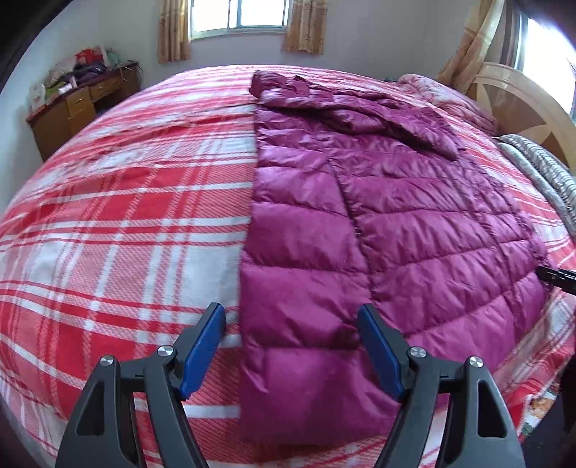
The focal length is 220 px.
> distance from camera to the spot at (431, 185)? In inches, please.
Roughly 7.5in.
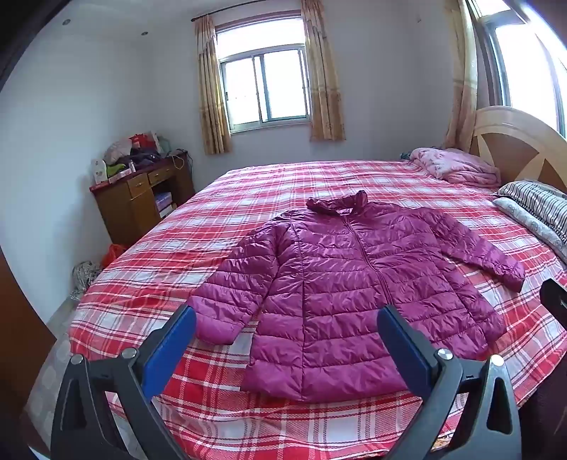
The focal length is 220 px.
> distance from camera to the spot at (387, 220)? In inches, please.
Roughly 22.0in.
